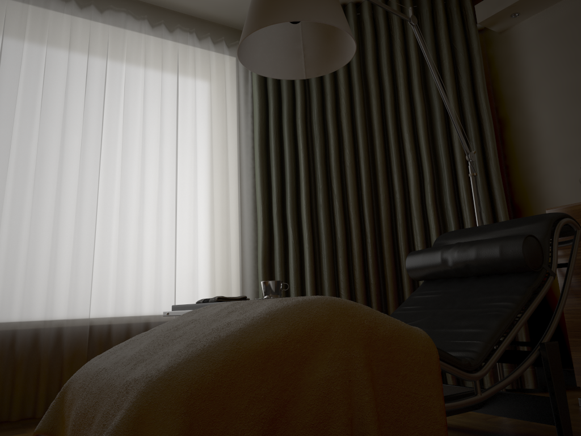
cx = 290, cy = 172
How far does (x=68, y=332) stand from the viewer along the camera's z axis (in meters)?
2.50

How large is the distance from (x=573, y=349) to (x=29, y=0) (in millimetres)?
3316

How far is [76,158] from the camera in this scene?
9.07 feet

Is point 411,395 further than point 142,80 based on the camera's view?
No

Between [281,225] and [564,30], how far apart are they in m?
2.04

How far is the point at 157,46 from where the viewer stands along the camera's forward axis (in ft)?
10.5

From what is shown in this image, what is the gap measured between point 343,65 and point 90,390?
56.3 inches

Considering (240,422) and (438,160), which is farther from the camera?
(438,160)

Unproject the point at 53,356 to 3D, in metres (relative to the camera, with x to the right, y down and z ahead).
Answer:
(-1.17, 0.91, 2.47)

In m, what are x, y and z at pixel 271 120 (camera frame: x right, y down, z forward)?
(-0.13, -0.35, 3.32)

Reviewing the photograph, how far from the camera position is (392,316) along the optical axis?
6.61 feet

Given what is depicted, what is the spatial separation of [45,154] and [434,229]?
222cm

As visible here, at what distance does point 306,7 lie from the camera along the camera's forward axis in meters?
1.71

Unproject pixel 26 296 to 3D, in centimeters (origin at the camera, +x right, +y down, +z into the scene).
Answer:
(-129, 60, 244)

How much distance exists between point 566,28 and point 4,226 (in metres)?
3.27

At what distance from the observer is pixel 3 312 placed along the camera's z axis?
239 cm

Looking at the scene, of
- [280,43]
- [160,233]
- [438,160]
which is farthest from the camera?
[438,160]

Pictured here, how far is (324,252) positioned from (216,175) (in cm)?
85

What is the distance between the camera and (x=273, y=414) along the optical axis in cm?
104

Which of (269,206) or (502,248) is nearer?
(502,248)

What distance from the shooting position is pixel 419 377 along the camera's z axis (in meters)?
1.27

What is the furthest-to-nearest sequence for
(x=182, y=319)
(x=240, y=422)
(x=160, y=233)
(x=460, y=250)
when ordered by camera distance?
(x=160, y=233)
(x=460, y=250)
(x=182, y=319)
(x=240, y=422)

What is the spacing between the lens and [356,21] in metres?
3.40
